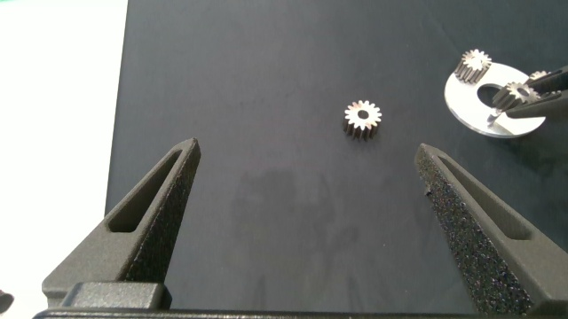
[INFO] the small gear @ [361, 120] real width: 0.048 metres
